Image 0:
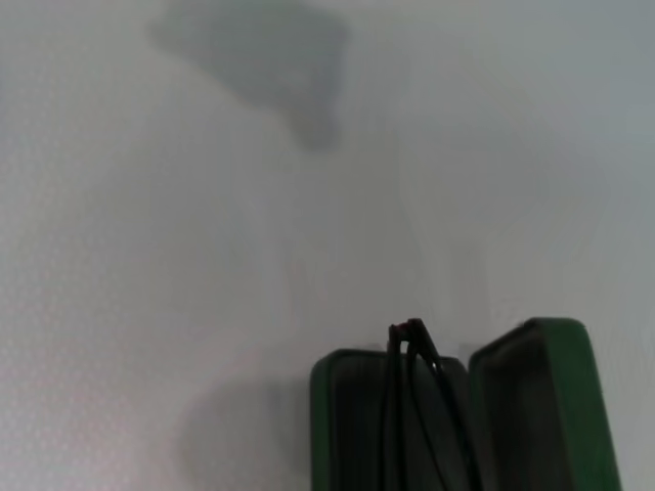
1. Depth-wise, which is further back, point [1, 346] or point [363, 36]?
point [363, 36]
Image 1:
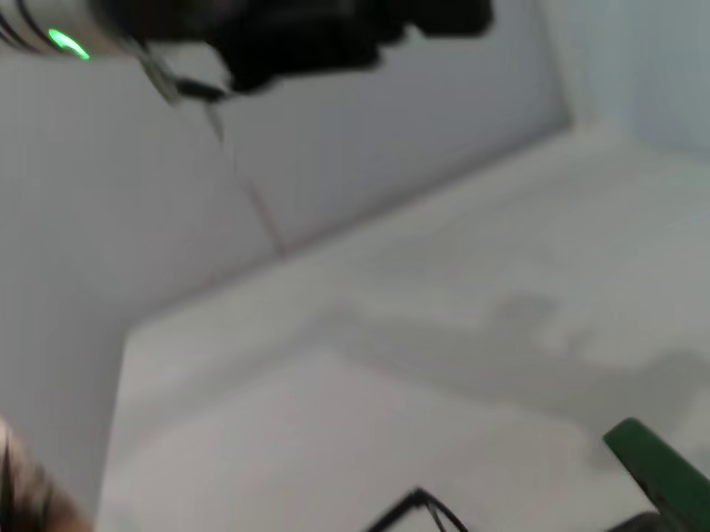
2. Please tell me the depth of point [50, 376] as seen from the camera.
approx. 0.757 meters
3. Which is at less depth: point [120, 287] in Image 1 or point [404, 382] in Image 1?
point [404, 382] in Image 1
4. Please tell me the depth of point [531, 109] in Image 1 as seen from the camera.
approx. 0.801 meters
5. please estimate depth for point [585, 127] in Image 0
approx. 0.278 meters
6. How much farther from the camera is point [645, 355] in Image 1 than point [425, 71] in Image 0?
0.178 meters
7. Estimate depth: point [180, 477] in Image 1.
approx. 0.492 meters
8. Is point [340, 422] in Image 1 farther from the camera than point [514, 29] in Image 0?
yes
